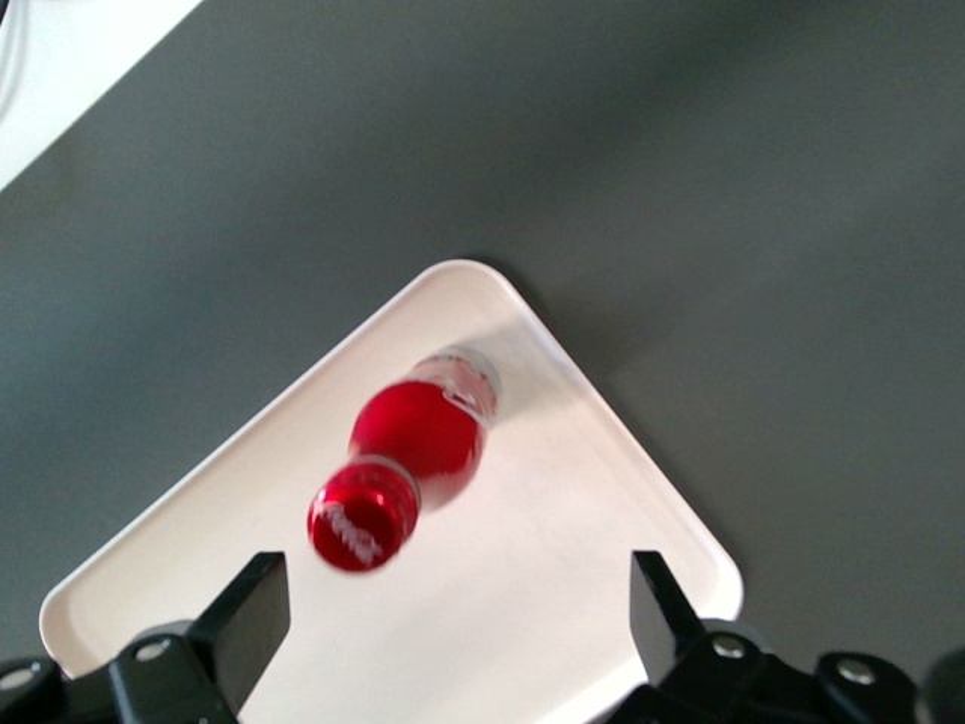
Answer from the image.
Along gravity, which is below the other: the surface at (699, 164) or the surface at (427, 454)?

the surface at (699, 164)

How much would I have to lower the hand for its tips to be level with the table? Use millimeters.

179 mm

